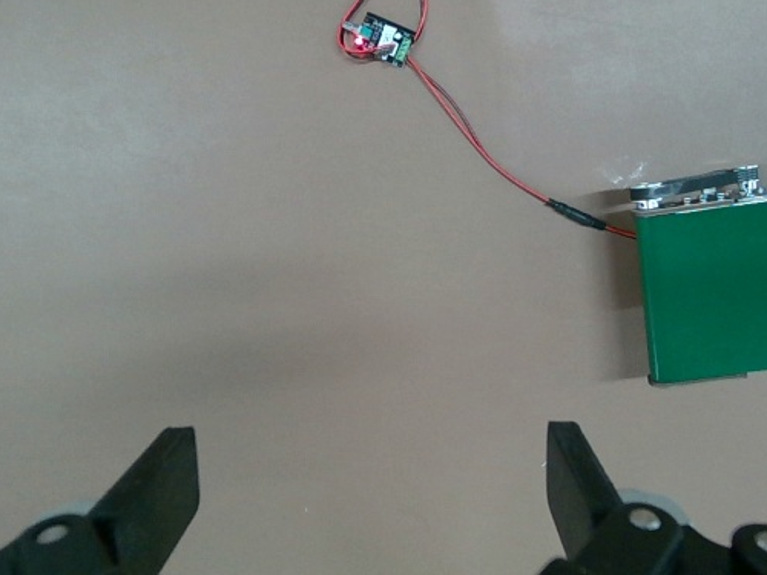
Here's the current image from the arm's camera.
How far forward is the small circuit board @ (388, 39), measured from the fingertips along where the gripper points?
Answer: 396mm
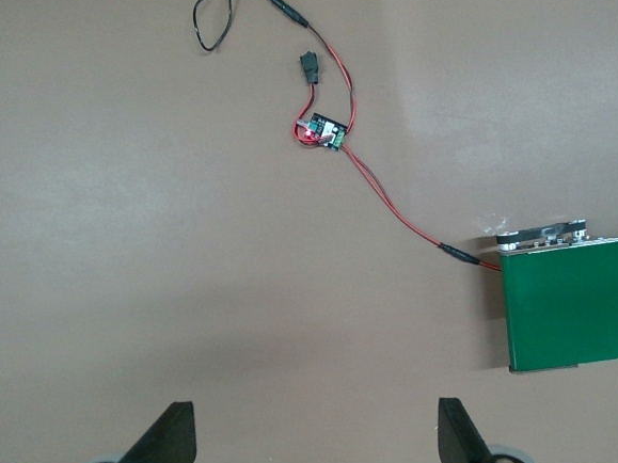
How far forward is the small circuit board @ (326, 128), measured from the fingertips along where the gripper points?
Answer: 396mm
